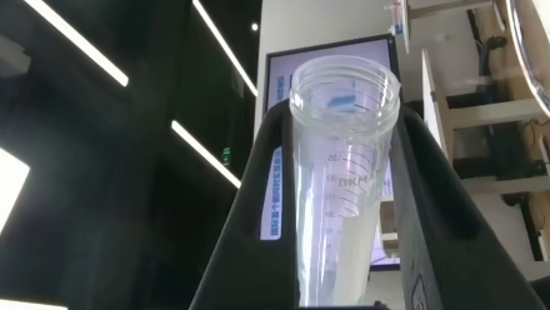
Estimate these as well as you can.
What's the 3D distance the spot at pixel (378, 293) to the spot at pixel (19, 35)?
approx. 359.5cm

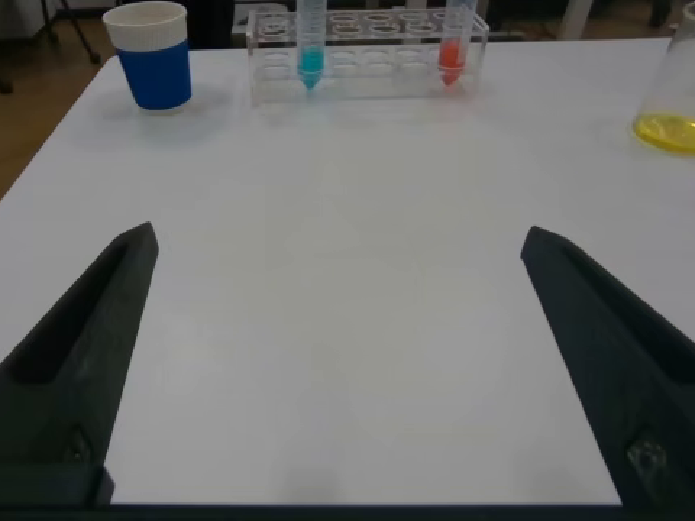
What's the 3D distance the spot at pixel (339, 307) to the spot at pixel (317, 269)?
approx. 3.6cm

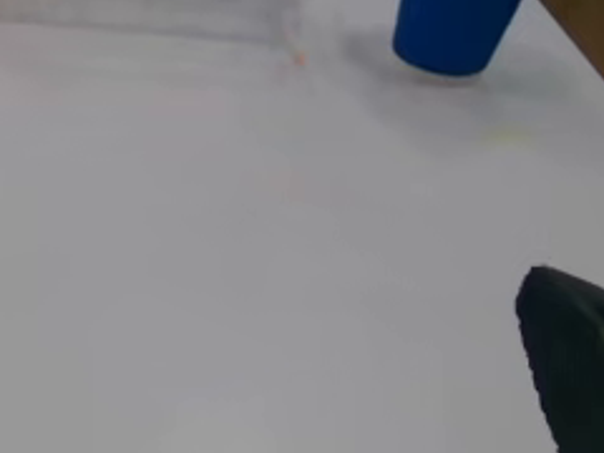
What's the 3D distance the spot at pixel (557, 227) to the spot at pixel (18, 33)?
approx. 32.2cm

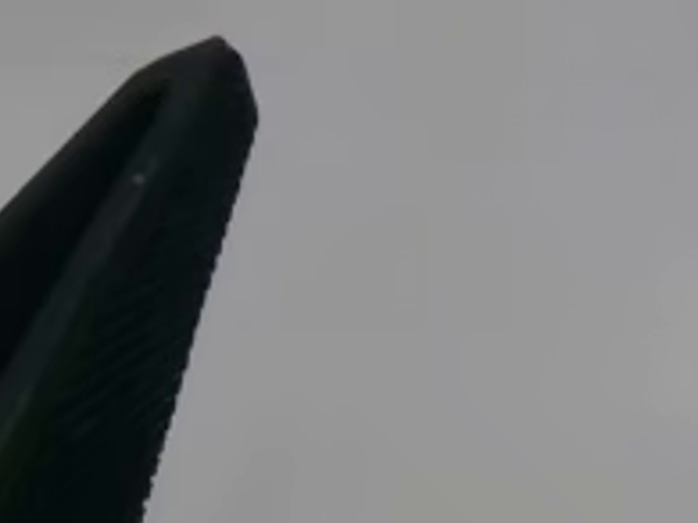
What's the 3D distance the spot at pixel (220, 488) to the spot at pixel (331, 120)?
approx. 11.0cm

